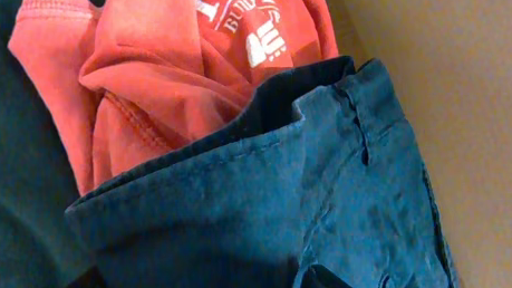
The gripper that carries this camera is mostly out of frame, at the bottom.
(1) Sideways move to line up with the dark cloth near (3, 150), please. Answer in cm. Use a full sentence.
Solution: The horizontal offset in the image from the tool tip to the dark cloth near (3, 150) is 8.1 cm to the left.
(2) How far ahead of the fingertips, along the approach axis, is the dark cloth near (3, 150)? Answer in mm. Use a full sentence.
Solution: The forward distance from the fingertips along the approach axis to the dark cloth near (3, 150) is 58 mm.
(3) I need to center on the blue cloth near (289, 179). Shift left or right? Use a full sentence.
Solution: In the photo, the blue cloth near (289, 179) is found to the right of the gripper.
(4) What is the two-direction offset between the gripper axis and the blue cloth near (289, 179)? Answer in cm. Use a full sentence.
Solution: The alignment correction needed for the blue cloth near (289, 179) in gripper coordinates is 2.3 cm to the right and 2.2 cm up.
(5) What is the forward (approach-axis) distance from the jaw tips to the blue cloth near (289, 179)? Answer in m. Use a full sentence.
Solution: Depth-wise, along the approach, the blue cloth near (289, 179) lies in front of the fingers by 0.016 m.
